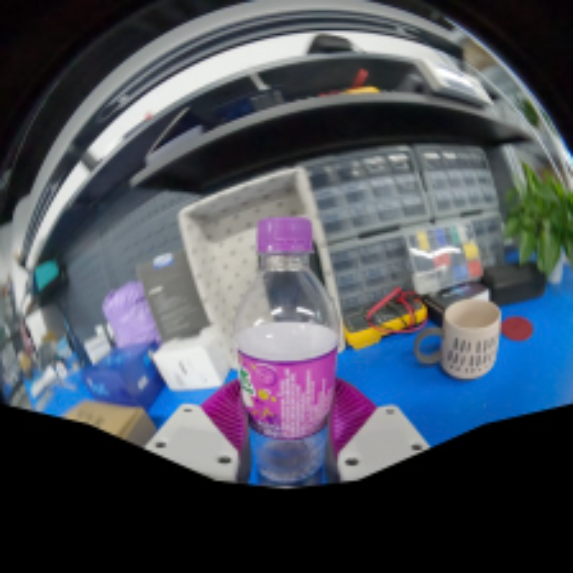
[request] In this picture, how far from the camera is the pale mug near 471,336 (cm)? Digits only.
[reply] 19.1
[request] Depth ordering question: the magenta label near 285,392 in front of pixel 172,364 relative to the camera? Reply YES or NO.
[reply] YES
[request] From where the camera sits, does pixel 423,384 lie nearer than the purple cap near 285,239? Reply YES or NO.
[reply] NO
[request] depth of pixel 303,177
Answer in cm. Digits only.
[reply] 34.5
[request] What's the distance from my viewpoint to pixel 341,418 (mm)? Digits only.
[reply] 94
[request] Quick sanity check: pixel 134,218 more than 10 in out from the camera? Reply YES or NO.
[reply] YES
